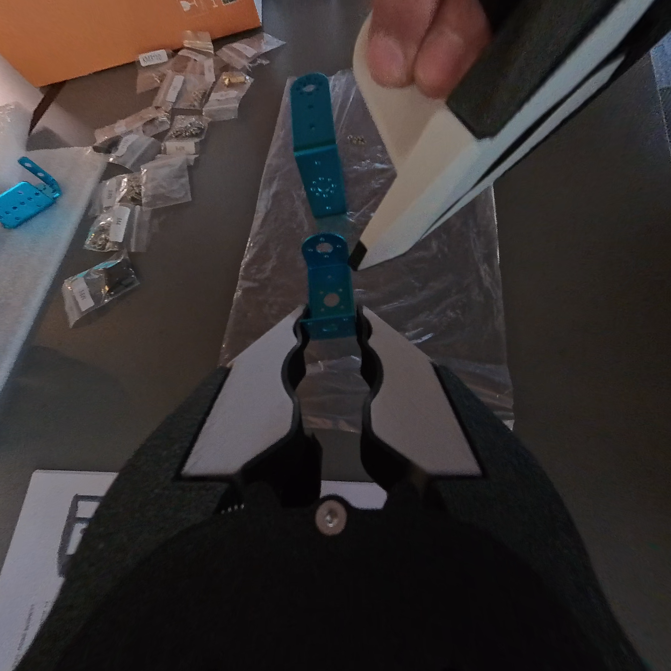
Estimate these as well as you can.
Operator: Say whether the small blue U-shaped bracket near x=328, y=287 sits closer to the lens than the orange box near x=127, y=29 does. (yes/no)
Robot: yes
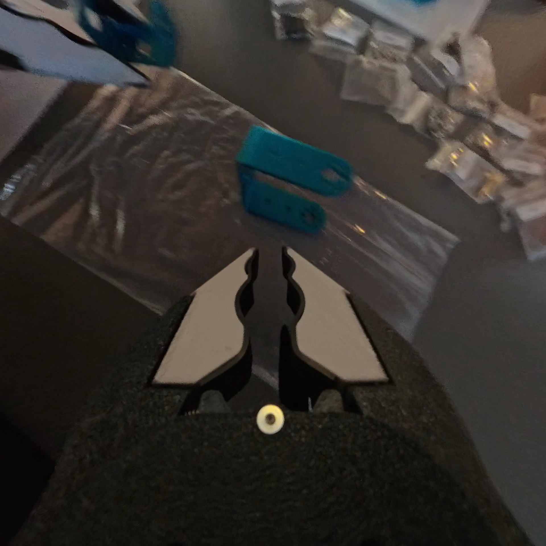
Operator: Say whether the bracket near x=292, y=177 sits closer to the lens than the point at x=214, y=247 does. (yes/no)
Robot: yes
